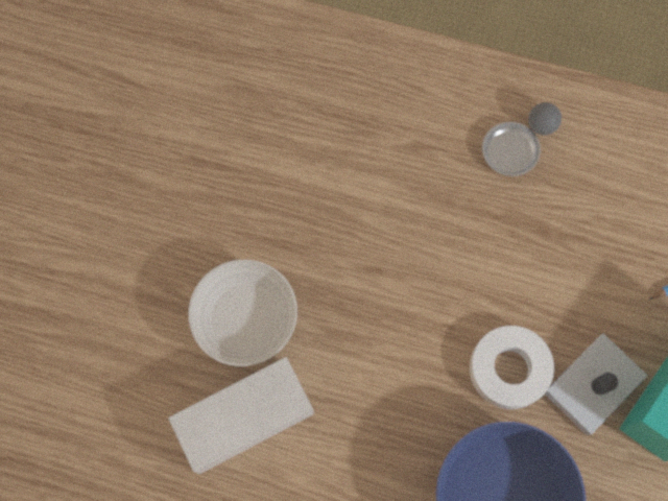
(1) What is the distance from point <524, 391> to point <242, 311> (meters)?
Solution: 0.25 m
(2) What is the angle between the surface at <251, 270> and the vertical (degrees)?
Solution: 31°
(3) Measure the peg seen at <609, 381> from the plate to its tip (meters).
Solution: 0.03 m
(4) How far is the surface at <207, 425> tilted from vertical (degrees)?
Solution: 90°
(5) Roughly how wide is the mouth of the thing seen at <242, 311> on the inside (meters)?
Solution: 0.09 m
